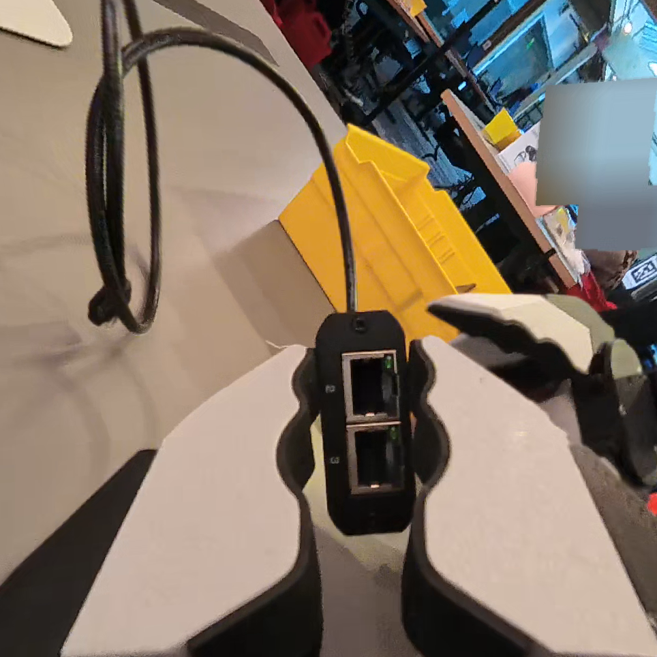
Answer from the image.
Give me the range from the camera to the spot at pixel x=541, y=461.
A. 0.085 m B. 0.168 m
A
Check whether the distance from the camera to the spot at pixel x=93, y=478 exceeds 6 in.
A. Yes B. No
A
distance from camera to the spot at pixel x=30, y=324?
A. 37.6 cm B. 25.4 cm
B
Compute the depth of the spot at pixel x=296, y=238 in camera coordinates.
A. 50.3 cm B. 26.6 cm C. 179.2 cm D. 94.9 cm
A
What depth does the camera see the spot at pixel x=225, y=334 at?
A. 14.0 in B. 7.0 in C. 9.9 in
A
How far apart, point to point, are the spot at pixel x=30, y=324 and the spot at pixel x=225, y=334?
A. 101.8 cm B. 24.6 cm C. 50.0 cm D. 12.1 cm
D
